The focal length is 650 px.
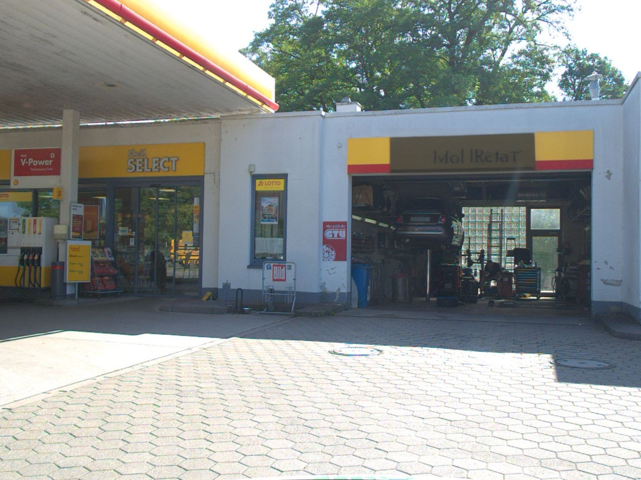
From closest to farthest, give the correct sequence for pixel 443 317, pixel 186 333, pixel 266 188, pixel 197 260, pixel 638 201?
1. pixel 186 333
2. pixel 638 201
3. pixel 443 317
4. pixel 266 188
5. pixel 197 260

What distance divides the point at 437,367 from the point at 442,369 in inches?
2.5

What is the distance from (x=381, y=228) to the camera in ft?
67.3

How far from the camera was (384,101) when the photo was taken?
3514 centimetres

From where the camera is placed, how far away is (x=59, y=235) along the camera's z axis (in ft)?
52.6

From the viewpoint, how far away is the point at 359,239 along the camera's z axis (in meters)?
17.5

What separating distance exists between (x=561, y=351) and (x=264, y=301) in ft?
25.2

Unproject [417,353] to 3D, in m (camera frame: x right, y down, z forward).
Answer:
(1.37, 1.53, 9.15)

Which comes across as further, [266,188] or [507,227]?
[507,227]

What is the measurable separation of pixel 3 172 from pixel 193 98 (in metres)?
7.17

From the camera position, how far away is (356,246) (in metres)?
16.9

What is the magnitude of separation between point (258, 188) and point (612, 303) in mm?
8423

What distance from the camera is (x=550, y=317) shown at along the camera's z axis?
1392cm

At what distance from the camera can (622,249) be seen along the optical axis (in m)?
13.6

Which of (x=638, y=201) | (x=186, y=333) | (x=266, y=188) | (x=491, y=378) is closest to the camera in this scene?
(x=491, y=378)

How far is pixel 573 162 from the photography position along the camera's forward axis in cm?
1394

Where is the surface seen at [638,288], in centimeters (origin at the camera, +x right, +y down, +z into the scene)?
(599, 87, 1210)

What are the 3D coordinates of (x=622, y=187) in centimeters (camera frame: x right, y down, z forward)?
(643, -108, 1368)

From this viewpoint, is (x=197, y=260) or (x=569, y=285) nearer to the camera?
(x=197, y=260)

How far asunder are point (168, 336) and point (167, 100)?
251 inches

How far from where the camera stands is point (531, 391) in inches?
270

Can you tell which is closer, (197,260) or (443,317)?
(443,317)

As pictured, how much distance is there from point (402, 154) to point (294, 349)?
687 cm
